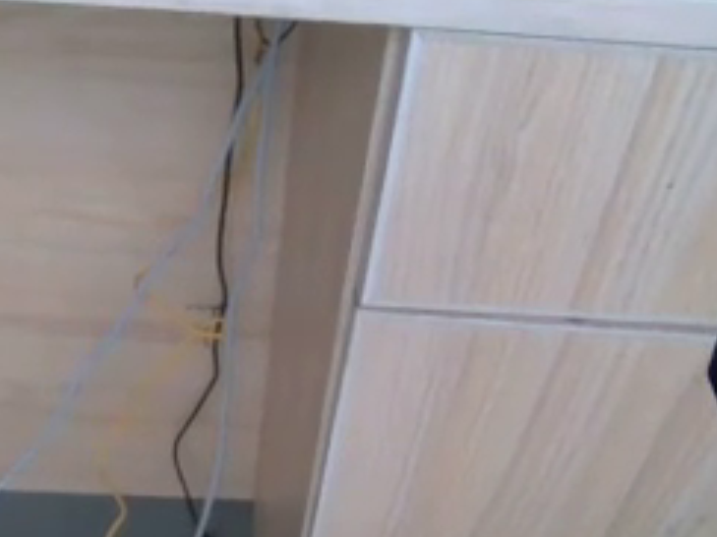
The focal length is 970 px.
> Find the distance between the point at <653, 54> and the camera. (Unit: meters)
0.359m
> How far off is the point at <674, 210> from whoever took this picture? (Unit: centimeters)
40.2cm
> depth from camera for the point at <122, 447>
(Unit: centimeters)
120.8cm
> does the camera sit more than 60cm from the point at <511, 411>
No
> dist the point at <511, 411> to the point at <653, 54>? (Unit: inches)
7.2in
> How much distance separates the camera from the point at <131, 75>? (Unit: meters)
0.889m
